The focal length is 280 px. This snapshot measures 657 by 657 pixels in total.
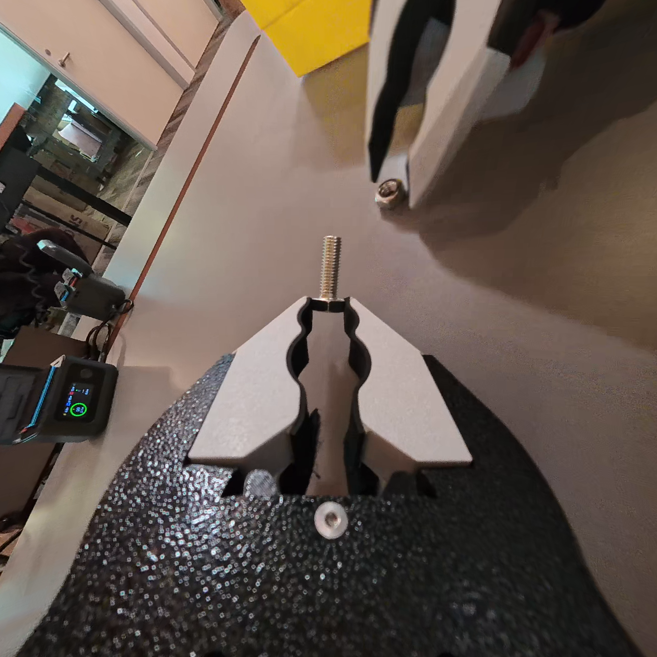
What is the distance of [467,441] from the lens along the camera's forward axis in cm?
6.7

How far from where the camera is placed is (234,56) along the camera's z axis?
47.8cm

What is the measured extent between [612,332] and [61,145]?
17.857 ft

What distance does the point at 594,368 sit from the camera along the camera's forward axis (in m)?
0.098

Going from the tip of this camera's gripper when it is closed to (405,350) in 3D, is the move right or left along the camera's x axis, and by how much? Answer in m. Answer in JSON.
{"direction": "right", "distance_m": 0.027}

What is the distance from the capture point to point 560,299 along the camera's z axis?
4.35 inches

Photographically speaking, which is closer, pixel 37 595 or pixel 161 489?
pixel 161 489

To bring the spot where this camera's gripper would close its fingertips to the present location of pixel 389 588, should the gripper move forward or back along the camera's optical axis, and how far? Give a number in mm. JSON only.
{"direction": "back", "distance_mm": 110}

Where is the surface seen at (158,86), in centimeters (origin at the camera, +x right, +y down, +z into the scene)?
(-201.6, -286.7, 326.4)

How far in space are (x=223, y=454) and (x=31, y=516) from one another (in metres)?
0.419

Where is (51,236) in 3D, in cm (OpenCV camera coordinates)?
(-131.2, -43.6, 130.4)

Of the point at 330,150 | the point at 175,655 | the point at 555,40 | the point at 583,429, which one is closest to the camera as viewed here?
the point at 175,655

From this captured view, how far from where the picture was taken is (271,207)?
0.251m

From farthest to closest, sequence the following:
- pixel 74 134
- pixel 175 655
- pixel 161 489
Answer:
pixel 74 134 > pixel 161 489 > pixel 175 655

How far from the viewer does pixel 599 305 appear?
10.3cm

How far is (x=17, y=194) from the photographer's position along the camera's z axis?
1099 millimetres

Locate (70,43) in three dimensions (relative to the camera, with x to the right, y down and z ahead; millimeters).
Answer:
(-2494, -2753, 2667)

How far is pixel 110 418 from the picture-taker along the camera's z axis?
282mm

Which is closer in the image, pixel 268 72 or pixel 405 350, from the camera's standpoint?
pixel 405 350

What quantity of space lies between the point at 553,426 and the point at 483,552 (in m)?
0.076

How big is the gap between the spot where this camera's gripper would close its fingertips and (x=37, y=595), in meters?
0.370

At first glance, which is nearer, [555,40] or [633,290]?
[633,290]

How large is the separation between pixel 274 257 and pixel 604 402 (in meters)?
0.206

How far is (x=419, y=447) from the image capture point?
2.60 inches

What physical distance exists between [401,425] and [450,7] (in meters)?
0.189

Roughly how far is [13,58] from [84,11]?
856 mm

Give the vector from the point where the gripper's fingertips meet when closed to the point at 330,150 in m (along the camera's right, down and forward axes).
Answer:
(0.002, -0.134, 0.079)
